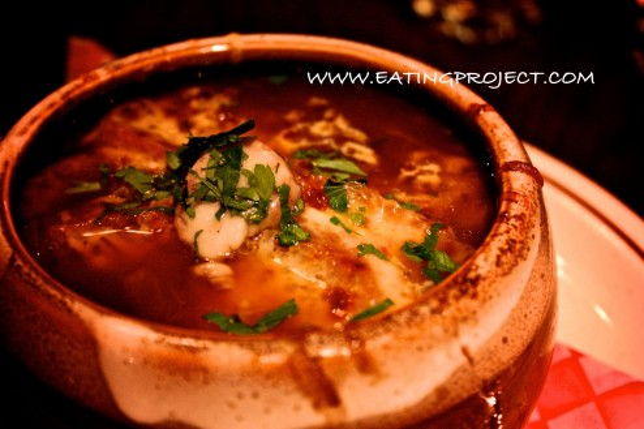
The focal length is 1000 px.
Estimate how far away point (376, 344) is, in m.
0.199
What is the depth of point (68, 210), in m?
0.252
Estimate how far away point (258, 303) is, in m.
0.223
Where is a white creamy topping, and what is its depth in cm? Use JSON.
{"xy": [231, 224], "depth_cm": 23.2}
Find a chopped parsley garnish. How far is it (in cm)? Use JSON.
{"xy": [258, 325], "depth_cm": 21.2}
